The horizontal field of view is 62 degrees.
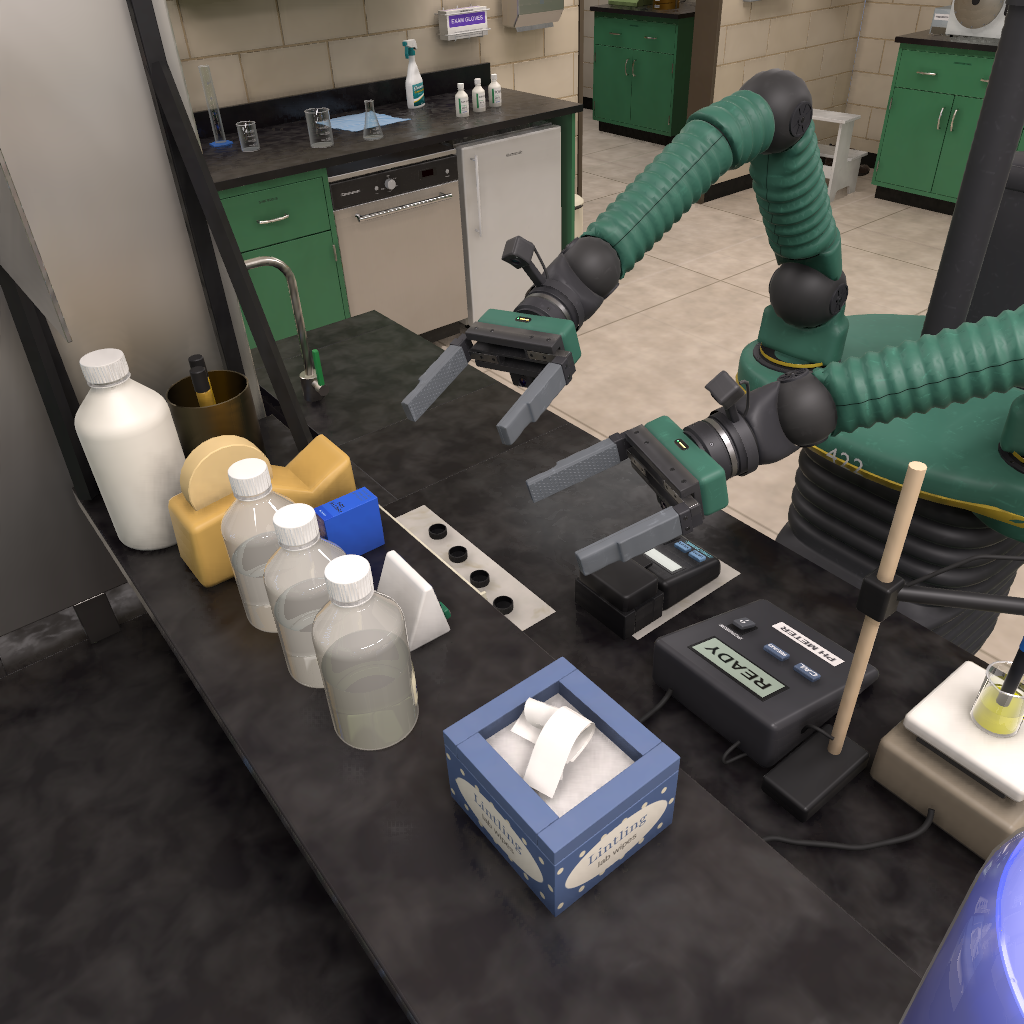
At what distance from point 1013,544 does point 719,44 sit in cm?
472.4

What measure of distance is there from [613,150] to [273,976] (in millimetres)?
6877

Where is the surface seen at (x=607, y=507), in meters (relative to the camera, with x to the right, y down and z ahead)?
(0.148, -0.007, 1.310)

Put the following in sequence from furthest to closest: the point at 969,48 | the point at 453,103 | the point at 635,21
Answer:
the point at 635,21, the point at 969,48, the point at 453,103

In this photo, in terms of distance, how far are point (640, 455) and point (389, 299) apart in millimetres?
2989

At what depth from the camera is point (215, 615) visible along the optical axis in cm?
79.9

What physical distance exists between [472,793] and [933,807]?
0.52 metres

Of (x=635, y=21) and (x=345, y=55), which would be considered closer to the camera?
(x=345, y=55)

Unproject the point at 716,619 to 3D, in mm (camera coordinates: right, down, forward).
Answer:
(250, 132, 1036)

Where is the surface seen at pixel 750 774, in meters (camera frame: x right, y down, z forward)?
(0.257, 0.283, 0.911)

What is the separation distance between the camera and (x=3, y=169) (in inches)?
22.94

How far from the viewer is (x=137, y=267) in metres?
0.93

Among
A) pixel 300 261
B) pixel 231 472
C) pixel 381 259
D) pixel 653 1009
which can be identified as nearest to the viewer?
pixel 653 1009

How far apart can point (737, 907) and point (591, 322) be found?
147.24 inches

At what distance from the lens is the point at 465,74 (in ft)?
13.29

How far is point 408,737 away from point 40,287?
17.90 inches

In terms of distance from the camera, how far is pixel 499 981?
522mm

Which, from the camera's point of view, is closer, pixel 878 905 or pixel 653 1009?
pixel 653 1009

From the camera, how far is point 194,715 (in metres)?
1.01

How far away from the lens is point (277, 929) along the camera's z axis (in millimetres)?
793

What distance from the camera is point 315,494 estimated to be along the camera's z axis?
856 millimetres

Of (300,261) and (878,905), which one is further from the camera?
(300,261)

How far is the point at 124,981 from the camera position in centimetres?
76.0
